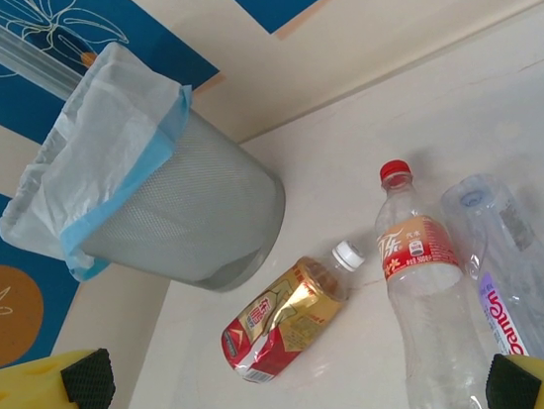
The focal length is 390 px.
**left or right of the jaws: the bottle at [447, 365]**
right

**how much further forward from the jaw tips to the bottle at [447, 365]
A rough figure will do.**
13 cm

